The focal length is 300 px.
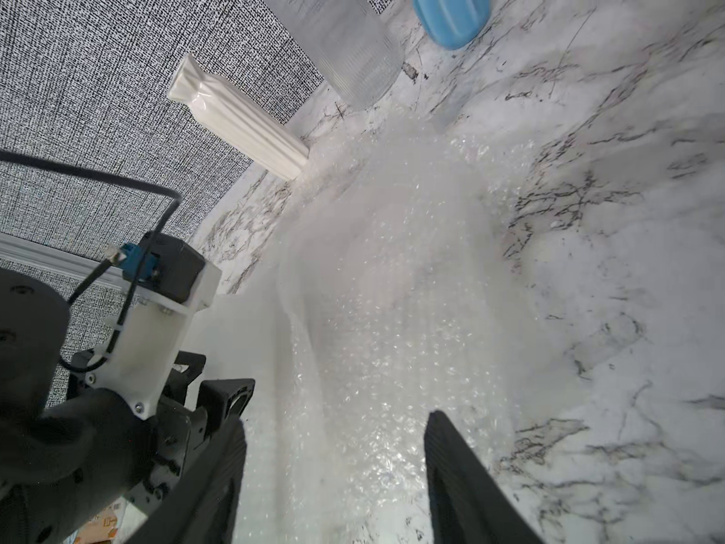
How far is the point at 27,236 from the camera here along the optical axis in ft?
2.025

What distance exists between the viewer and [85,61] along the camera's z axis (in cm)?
39.9

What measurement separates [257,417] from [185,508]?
0.314 meters

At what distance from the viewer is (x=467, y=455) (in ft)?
0.265

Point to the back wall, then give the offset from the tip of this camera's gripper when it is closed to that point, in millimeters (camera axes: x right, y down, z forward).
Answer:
[163,145], offset (-363, -270, 429)

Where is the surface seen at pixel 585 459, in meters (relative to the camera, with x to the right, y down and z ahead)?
(0.112, 0.089, 0.175)

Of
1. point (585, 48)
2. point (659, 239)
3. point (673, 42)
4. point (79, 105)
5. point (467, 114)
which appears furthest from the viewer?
point (79, 105)

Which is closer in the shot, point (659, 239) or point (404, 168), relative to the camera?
point (659, 239)

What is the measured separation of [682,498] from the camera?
154mm

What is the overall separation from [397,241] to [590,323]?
0.496 ft

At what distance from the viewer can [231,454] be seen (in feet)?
0.275

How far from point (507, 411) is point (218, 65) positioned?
549 millimetres

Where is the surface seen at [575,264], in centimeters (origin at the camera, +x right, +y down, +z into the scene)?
(12.7, -0.5, 20.4)

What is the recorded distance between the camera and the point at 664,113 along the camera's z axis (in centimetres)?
20.2

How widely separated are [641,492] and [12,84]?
31.47 inches

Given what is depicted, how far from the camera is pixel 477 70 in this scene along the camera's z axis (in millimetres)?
301

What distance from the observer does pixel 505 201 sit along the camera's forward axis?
243mm

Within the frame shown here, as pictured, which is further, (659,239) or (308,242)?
(308,242)
